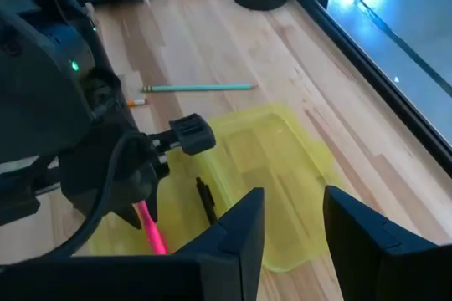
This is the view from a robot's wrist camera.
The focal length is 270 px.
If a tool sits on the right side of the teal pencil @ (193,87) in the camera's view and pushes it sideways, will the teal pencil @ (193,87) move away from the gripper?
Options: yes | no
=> yes
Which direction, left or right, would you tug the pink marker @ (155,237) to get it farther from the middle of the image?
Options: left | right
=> left
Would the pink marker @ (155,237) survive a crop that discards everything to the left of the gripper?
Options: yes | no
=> no
